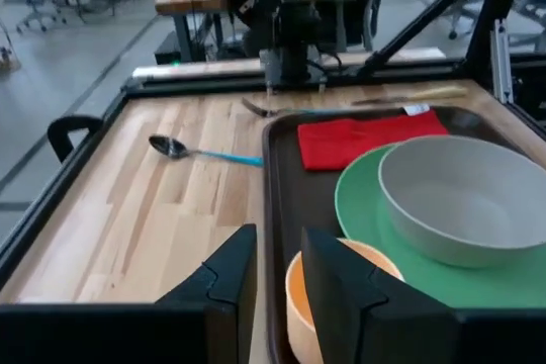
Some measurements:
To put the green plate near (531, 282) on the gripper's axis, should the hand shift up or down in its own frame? down
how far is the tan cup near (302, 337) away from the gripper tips 15.8 centimetres
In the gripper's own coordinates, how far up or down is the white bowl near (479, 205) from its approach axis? down: 10.1 centimetres
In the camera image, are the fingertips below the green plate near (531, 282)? no
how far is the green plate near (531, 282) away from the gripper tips 34.0 centimetres
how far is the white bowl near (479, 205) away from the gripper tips 38.2 centimetres
